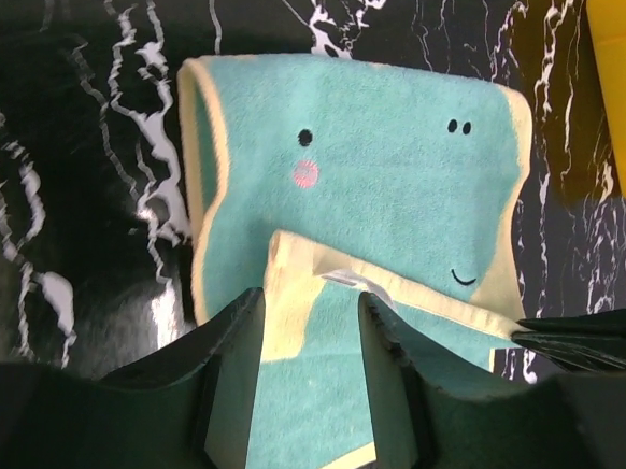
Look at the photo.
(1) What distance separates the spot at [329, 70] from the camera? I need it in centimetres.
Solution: From the lens, the spot at [329, 70] is about 20.8 cm away.
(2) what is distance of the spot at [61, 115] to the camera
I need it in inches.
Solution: In this image, the depth of the spot at [61, 115] is roughly 6.4 in.
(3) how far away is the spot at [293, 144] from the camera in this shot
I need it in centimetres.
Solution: The distance from the camera to the spot at [293, 144] is 20.9 cm.
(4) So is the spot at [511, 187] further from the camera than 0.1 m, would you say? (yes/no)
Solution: Yes
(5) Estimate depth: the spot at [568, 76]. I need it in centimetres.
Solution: The distance between the lens and the spot at [568, 76] is 36.3 cm.
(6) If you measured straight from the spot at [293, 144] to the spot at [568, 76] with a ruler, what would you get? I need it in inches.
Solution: Going straight from the spot at [293, 144] to the spot at [568, 76] covers 11.6 in.
